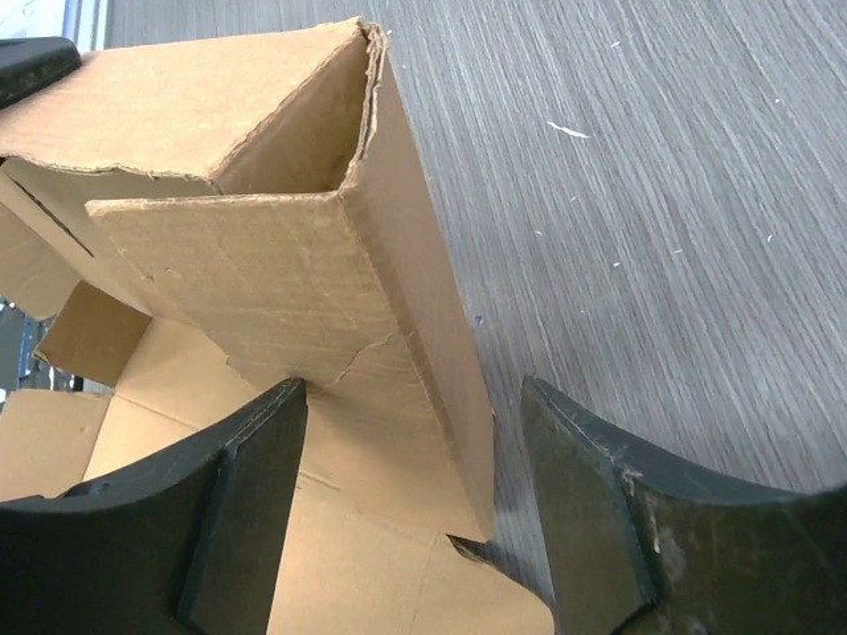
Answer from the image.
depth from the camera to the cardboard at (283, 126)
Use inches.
4.1
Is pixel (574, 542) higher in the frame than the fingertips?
no
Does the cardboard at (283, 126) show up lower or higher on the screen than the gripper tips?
higher
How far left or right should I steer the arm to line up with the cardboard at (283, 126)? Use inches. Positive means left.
1.0
